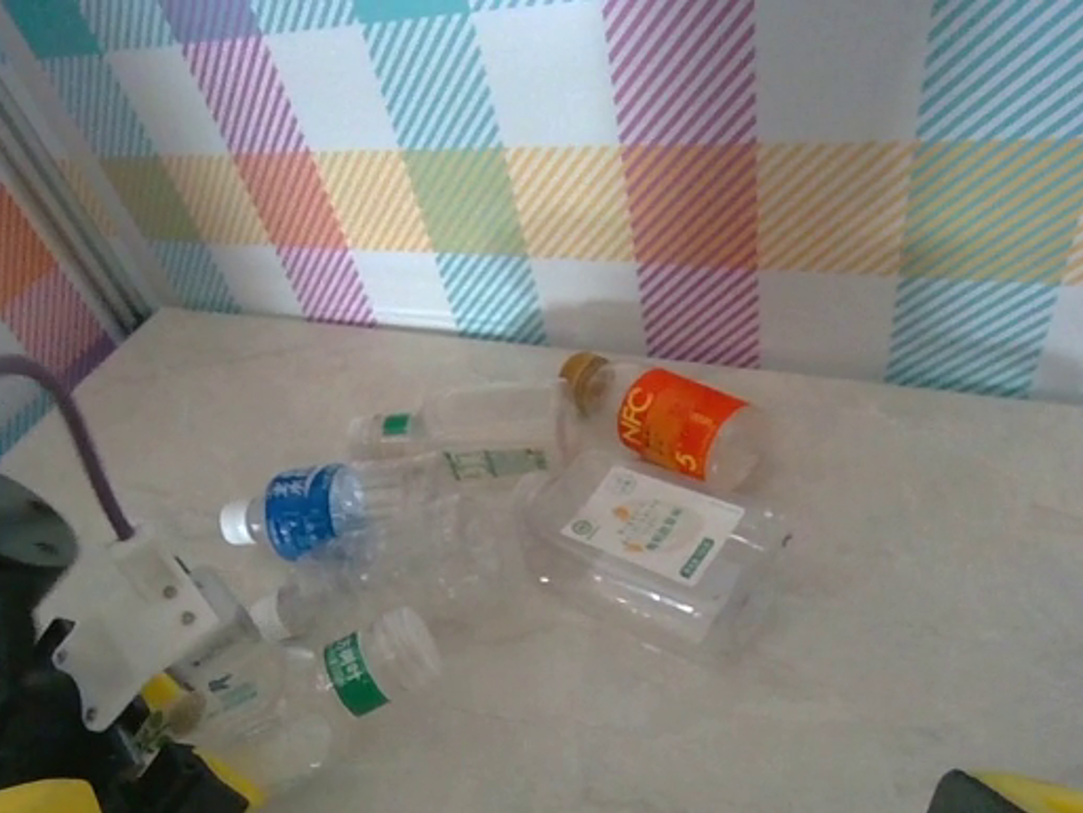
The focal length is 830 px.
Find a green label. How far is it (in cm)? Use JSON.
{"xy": [346, 664], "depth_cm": 39.8}
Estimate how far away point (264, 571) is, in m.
0.585
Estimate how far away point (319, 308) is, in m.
0.791
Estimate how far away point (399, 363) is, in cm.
71.8
